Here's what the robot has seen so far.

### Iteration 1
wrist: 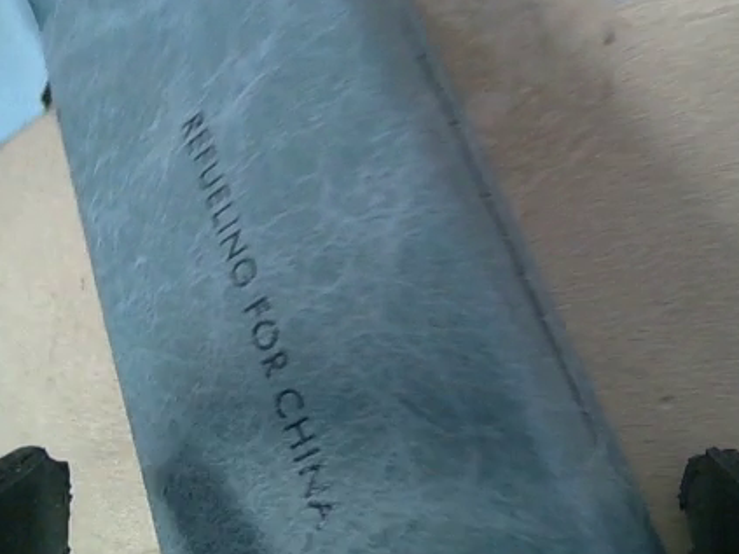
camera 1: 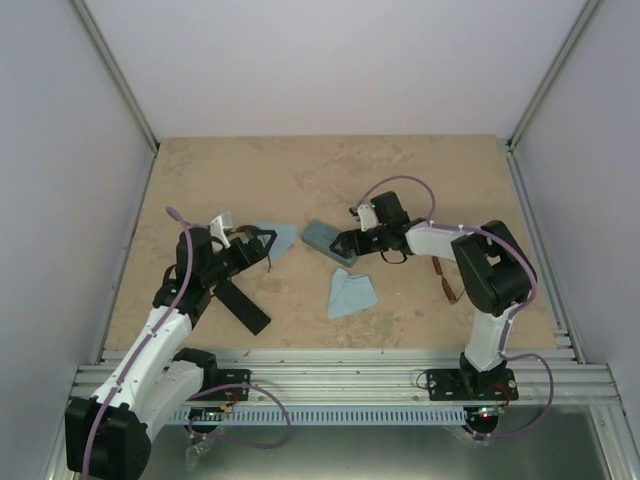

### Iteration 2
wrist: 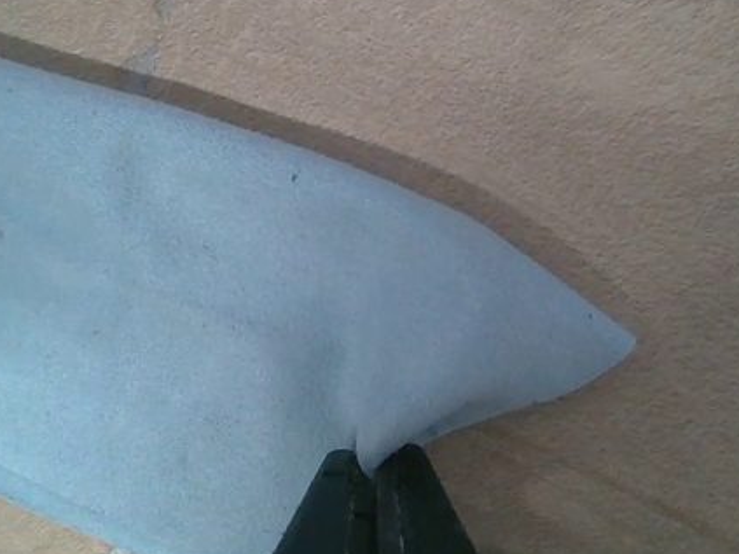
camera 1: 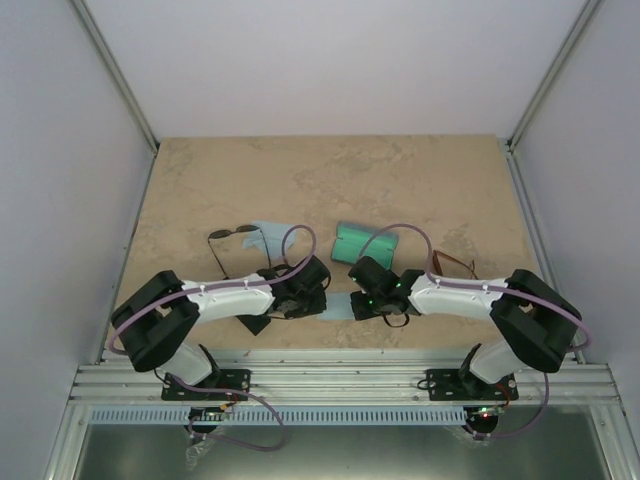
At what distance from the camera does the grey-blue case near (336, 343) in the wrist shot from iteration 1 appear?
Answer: The camera is 9.2 cm from the grey-blue case near (336, 343) in the wrist shot from iteration 1.
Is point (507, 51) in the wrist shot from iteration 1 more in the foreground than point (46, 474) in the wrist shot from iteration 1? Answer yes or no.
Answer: no
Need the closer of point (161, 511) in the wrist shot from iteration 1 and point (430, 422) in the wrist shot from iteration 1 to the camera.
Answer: Closer: point (430, 422) in the wrist shot from iteration 1
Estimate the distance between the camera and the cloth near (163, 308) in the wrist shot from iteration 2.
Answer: Somewhere near 9.9 cm.
